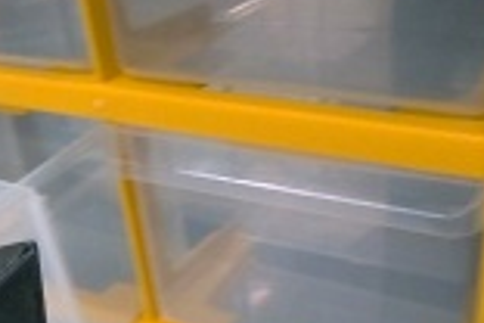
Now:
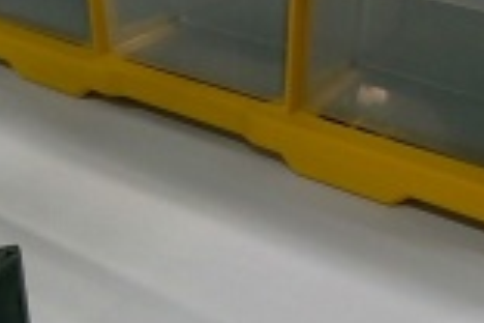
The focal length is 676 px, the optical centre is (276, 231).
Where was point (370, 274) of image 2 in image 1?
out of view
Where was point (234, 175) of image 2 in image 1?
out of view
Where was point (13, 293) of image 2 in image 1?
on the gripper
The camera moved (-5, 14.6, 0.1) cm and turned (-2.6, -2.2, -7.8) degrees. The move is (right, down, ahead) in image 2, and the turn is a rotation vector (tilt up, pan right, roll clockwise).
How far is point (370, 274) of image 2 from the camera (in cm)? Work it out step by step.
Match in image 1: out of view, so can't triangulate
Depth by eye ≈ 25.6 cm
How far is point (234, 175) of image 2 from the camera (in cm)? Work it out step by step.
Match in image 1: out of view, so can't triangulate
Depth by eye ≈ 31.2 cm
